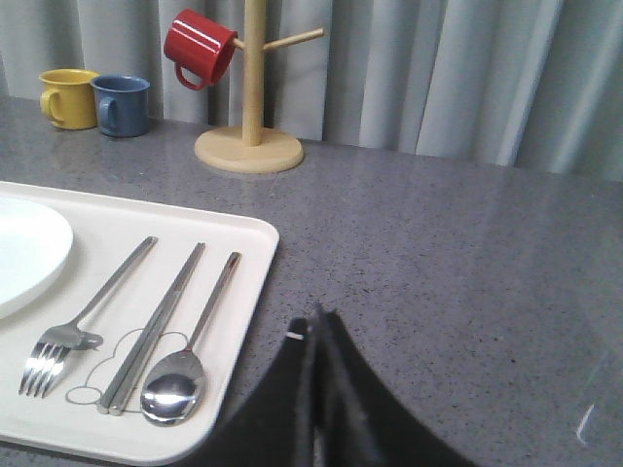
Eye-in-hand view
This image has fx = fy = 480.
Q1. Camera distance of the surface at (123, 377)? Use centimeters. Just the number.
A1. 31.0

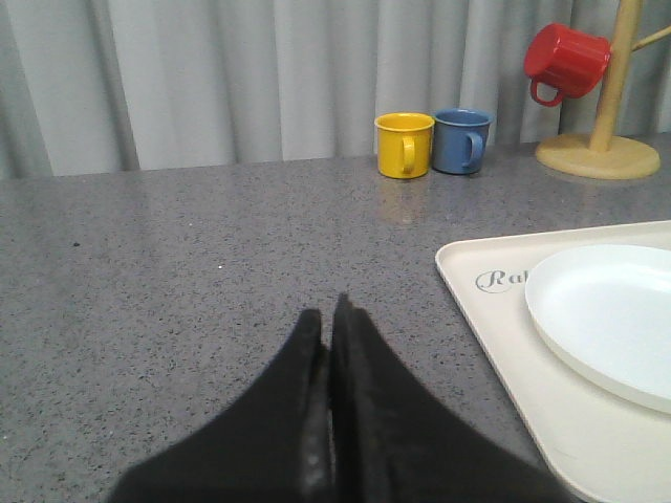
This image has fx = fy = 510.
Q2. Camera distance of the surface at (204, 375)? Use centimeters. Just the number.
A2. 35.9

